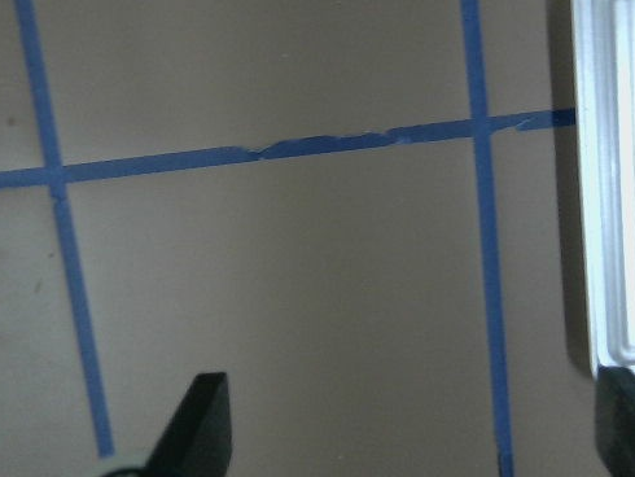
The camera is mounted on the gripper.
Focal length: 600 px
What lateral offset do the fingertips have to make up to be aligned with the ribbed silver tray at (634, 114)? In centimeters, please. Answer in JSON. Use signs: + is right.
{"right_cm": 13.8}
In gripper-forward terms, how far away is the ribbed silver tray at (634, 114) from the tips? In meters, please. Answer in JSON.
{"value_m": 0.184}
